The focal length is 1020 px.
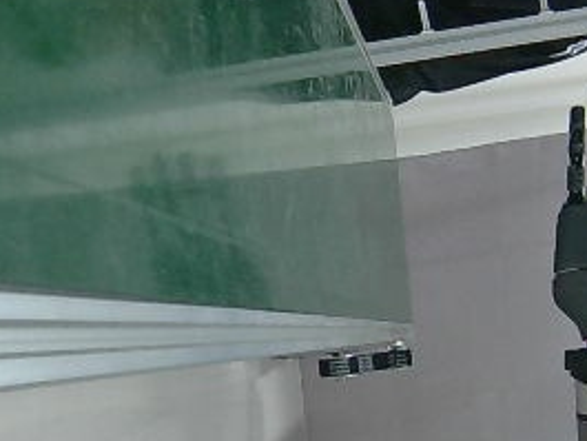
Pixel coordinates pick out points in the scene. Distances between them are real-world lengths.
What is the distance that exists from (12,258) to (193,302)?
124 millimetres

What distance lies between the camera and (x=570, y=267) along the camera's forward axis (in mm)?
1123

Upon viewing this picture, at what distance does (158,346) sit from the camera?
10.88 inches

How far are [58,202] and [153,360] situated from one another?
0.068 meters

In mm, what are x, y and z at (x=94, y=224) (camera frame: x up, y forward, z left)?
(-1, 238, 47)

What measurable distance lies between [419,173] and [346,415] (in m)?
0.379

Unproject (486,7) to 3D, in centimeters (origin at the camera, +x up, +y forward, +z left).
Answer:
(33.7, 168.6, -30.7)

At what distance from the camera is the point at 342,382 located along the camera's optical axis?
1535 millimetres

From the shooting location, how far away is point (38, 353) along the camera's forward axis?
0.663 ft

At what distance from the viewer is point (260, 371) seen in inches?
50.73

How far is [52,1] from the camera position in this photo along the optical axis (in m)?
0.230

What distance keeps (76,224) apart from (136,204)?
0.141 ft

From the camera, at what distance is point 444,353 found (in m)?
1.508

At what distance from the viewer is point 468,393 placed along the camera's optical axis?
1.494 meters

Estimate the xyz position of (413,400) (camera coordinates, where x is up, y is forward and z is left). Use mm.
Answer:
(-267, 1509, -178)

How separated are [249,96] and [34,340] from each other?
25.5 cm

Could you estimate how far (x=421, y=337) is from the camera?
151.7 cm

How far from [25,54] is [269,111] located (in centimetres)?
27.5
